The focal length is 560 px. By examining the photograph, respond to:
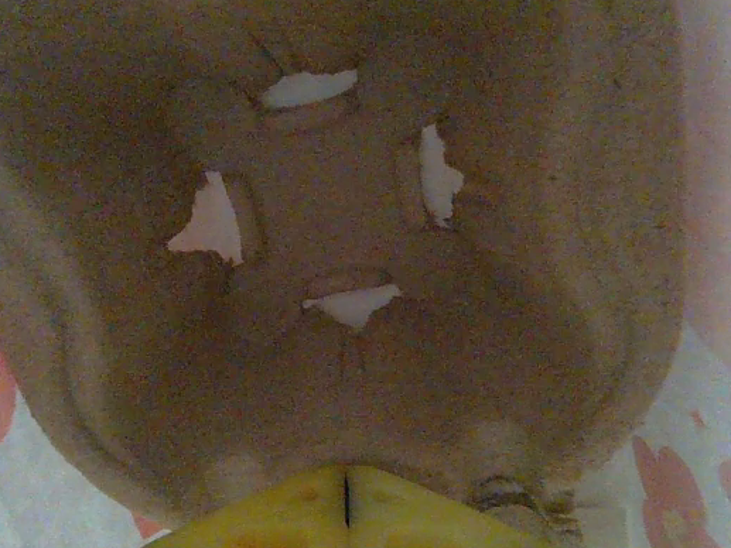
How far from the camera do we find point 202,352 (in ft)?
0.396

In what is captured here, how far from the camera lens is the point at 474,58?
107mm

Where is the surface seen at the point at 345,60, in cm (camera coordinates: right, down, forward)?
(-0.4, -4.4, 11.4)

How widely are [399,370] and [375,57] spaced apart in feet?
0.213

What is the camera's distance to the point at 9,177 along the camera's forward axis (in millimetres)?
87

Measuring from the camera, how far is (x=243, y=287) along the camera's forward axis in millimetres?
131

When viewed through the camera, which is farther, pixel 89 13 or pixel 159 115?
pixel 159 115

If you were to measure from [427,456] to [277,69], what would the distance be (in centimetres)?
8.1

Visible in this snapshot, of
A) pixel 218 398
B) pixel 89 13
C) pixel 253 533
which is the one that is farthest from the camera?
pixel 218 398

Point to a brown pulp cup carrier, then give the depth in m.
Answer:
(317, 157), 0.122 m

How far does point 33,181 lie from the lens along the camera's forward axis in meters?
0.090

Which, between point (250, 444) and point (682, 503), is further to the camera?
point (682, 503)

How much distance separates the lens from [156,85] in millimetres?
110

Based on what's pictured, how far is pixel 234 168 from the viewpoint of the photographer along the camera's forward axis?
0.402ft

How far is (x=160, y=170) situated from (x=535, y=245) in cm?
7.8

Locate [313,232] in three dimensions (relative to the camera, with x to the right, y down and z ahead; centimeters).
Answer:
(-1.2, -1.0, 12.8)

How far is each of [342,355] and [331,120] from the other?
0.168 feet

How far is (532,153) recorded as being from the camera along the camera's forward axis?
3.95 inches
